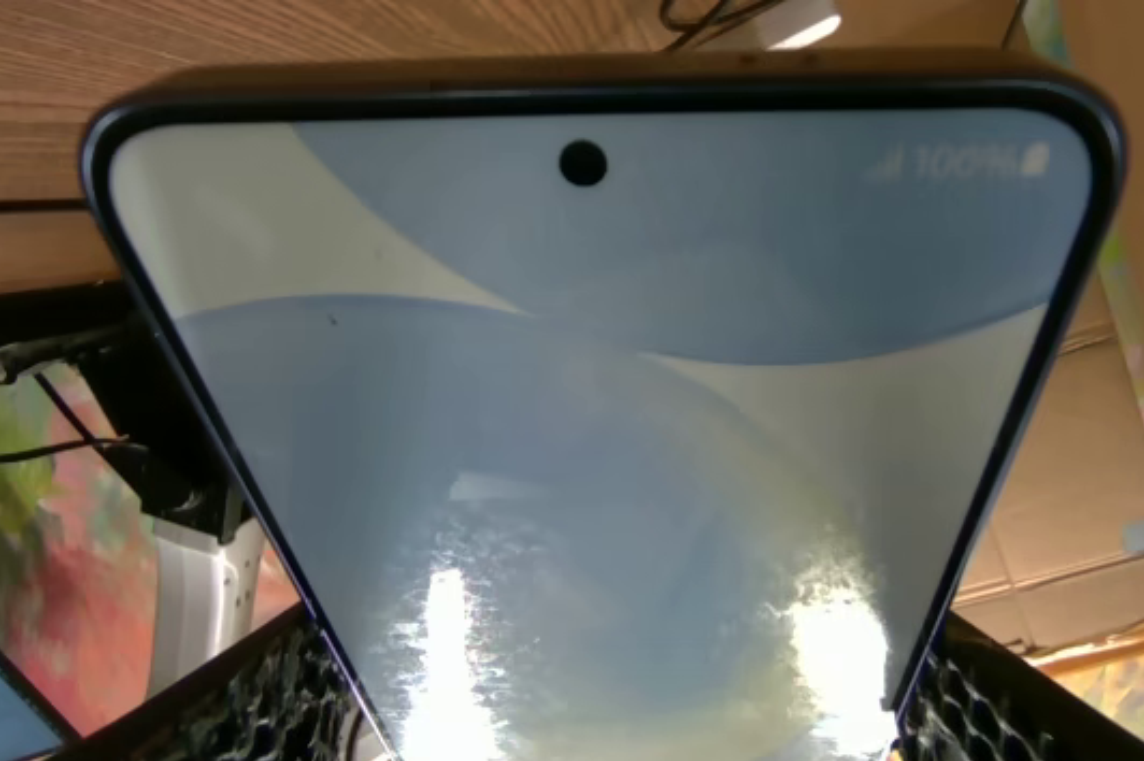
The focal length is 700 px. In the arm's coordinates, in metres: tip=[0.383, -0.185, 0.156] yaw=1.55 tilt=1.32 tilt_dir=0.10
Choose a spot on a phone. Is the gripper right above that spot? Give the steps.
Phone: at (609, 314)
Where the gripper would land: (631, 635)
Error right in the image ≈ 0.016 m, after correcting for the viewing angle (in raw pixels, the point is left of the landing spot)
Error up in the image ≈ 0.030 m
Image right, in the arm's axes = (cos(yaw), sin(yaw)) = (cos(1.55), sin(1.55)) = (0.021, 1.000)
Image up, in the arm's axes = (-sin(yaw), cos(yaw)) = (-1.000, 0.021)
Move = error right · image right + error up · image up = 0.016 · (0.021, 1.000) + 0.030 · (-1.000, 0.021) = (-0.030, 0.017) m
Goal = tip + move = (0.383, -0.185) + (-0.030, 0.017) = (0.353, -0.168) m
Distance to move = √((-0.030)² + 0.017²) = 0.034 m
Lined up (within 0.02 m)? 0.034 ≥ 0.02, so no
